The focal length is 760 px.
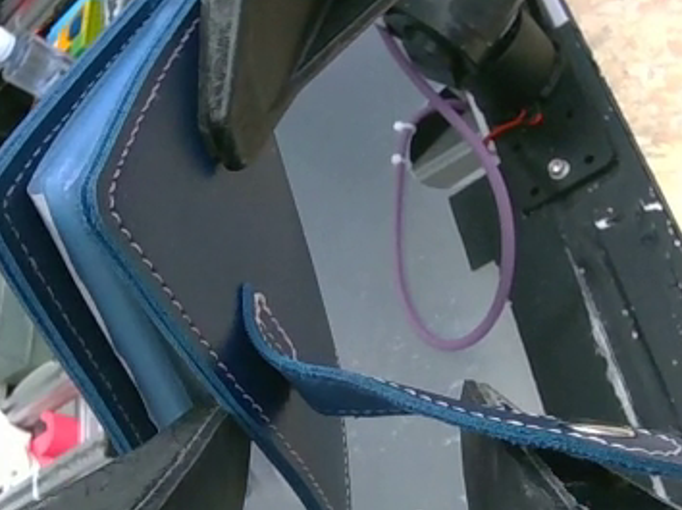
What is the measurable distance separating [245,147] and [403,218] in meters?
0.439

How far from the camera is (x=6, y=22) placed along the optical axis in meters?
1.458

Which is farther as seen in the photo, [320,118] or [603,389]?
[320,118]

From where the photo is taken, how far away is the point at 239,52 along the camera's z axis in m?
0.136

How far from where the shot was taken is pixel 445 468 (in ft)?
1.539

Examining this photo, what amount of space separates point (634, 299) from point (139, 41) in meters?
0.373

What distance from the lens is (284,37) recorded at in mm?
152

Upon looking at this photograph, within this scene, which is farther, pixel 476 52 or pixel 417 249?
pixel 417 249

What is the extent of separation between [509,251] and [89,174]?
41.2cm

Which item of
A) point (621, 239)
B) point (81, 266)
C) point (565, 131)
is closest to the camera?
point (81, 266)

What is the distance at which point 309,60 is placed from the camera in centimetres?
16.1

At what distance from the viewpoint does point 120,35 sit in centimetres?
12.8

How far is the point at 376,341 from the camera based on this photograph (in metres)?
0.545

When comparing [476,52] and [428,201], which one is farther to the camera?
[428,201]

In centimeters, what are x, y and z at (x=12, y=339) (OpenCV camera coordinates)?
(-105.0, 27.2, 242.7)

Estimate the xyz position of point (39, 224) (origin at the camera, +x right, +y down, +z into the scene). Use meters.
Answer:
(-0.041, -0.004, 0.104)

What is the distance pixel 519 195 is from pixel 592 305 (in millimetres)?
96

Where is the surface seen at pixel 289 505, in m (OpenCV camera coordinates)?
(-0.037, 0.183, 0.544)

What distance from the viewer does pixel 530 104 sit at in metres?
0.517

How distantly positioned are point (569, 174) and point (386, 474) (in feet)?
0.753

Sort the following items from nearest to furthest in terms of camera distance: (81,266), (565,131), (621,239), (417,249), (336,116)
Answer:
(81,266)
(621,239)
(565,131)
(417,249)
(336,116)

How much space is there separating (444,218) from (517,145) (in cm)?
7.2

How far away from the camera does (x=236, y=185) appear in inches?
5.85
